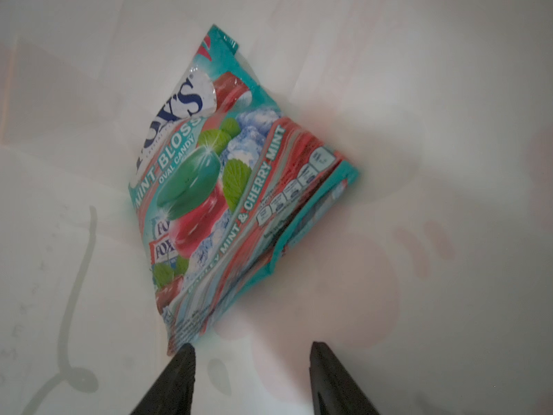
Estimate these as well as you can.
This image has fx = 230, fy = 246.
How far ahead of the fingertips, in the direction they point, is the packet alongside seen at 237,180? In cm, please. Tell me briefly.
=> Roughly 5.5 centimetres ahead of the tips.
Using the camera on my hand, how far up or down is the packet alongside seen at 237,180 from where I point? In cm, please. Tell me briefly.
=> Jog 5.2 centimetres up.
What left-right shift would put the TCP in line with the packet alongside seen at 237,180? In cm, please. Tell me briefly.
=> Looks like 0.6 centimetres left.
